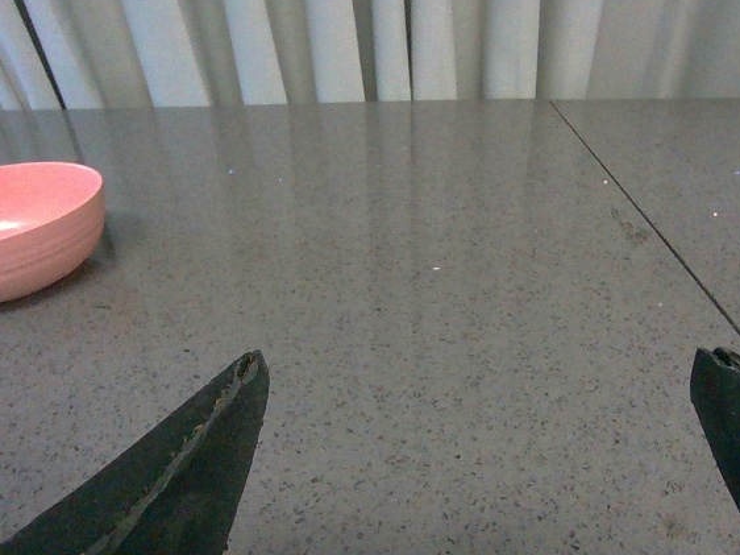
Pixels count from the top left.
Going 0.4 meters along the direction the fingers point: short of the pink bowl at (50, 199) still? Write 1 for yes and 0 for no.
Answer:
0
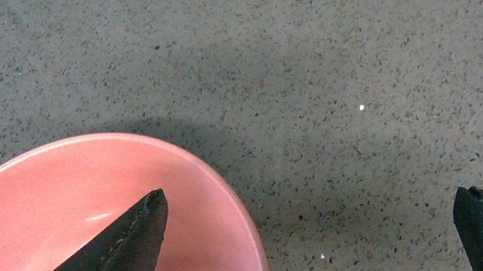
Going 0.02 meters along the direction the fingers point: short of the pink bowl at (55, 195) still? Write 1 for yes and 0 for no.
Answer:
1
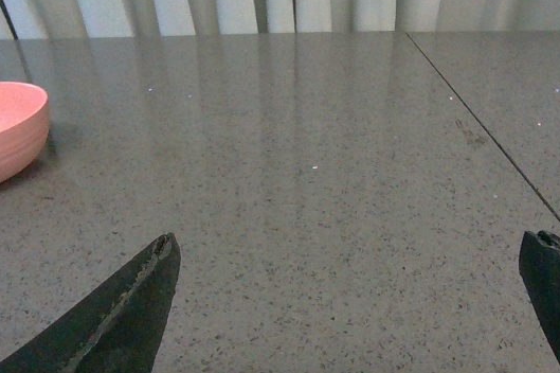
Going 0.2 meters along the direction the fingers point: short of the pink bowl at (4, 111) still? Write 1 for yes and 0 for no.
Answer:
1
